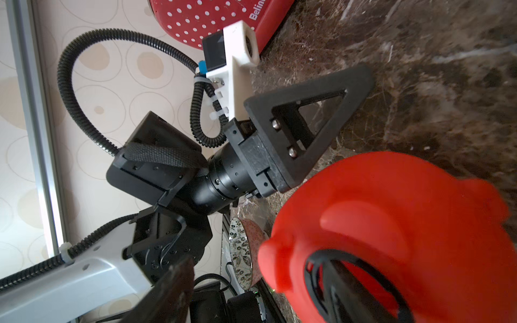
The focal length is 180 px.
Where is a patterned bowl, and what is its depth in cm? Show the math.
Location: (248, 236)
Opposite edges: (241, 286), (250, 220)
Size in the image = √((250 − 241)² + (286 − 220)²) = 67 px
Real size ≈ 12.1 cm
Distance from the camera = focal length × real size ÷ size in the image = 180 × 12.1 ÷ 67 = 32.5 cm
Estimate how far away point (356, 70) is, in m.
0.11
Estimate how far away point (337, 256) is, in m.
0.08
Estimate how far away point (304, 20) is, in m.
0.25
